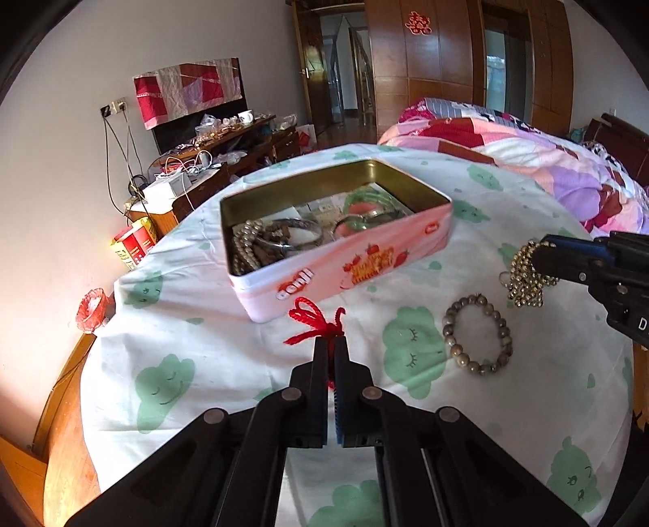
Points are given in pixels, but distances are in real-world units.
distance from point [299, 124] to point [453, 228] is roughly 118 inches
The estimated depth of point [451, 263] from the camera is 8 inches.
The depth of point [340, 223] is 9 inches.
